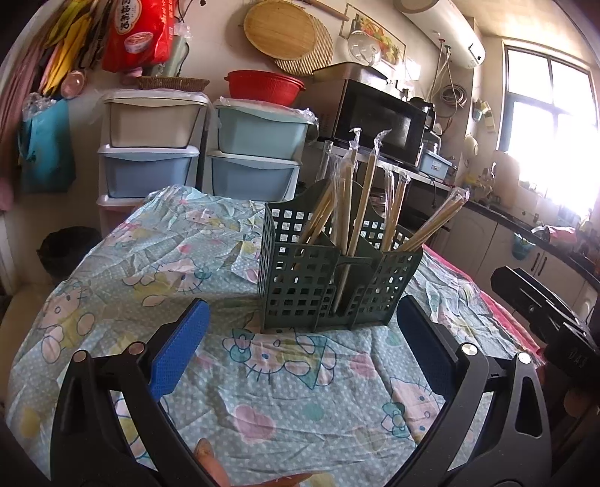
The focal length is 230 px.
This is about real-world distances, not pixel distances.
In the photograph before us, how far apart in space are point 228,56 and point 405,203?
5.227ft

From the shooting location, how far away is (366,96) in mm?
730

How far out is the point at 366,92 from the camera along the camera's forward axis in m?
0.72

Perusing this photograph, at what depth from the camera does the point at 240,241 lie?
1.318 feet

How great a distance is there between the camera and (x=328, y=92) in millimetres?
795

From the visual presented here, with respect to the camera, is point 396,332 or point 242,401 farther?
point 396,332

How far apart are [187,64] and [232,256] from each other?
0.90 m

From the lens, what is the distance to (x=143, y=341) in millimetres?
167

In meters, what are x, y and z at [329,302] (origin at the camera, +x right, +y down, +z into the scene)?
(0.032, 0.068, 0.238)

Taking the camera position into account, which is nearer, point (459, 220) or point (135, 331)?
point (135, 331)

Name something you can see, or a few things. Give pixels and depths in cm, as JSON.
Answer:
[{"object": "dark green lattice utensil caddy", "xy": [329, 281], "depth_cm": 22.2}, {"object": "light blue cartoon-cat cloth", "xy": [157, 262], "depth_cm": 28.4}, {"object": "red bowl", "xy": [262, 82], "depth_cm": 61.5}]

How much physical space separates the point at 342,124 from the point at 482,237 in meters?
1.22

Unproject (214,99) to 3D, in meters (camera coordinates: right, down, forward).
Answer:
(-0.361, -0.596, 0.810)

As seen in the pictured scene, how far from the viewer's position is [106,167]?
19.10 inches

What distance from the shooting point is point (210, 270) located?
0.988 ft

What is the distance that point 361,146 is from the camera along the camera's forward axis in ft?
2.66

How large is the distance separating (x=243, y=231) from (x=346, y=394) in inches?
13.75

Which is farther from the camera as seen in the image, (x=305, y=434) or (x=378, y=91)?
(x=378, y=91)
